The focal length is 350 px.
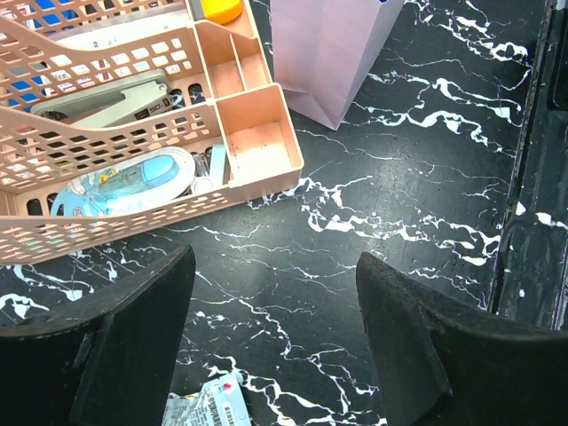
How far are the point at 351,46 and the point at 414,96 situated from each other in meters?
0.19

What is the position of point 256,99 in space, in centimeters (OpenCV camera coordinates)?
(-2.0, -11.1, 33.4)

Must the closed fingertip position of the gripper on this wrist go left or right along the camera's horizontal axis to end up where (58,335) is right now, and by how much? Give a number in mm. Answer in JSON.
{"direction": "left", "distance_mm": 36}

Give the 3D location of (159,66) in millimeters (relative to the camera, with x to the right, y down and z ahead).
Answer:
(-127, -160, 371)

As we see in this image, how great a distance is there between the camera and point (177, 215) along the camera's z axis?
14.29 inches

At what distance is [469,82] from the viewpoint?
1.337 feet

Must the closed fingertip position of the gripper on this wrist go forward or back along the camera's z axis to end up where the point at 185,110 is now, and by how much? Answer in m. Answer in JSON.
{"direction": "forward", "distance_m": 0.166}

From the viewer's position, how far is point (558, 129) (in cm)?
40.2

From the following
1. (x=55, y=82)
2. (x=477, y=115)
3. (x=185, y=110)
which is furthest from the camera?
(x=477, y=115)

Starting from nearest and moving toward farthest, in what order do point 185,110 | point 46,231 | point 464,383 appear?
point 464,383
point 46,231
point 185,110

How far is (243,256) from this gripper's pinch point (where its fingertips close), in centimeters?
24.3

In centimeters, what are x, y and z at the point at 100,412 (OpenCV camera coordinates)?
(-3.8, 4.3, 7.5)

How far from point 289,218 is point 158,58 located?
220 millimetres

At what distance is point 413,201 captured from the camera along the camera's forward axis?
393mm

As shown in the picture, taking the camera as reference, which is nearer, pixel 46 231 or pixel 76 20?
pixel 46 231

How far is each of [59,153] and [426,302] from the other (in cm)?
37.0

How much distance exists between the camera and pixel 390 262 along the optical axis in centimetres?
38.6

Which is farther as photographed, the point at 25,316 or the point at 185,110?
the point at 25,316

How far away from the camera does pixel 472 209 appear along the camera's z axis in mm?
391

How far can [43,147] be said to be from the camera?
0.31m

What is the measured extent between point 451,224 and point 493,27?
248 mm

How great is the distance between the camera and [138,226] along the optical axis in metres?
0.36

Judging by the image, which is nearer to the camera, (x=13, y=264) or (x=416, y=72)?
(x=13, y=264)

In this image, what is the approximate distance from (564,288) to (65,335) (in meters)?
0.48

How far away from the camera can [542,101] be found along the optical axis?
405 millimetres

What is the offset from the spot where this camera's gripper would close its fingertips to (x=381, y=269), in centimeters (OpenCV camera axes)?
(3.7, -0.1, -3.1)

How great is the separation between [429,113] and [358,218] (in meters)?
0.15
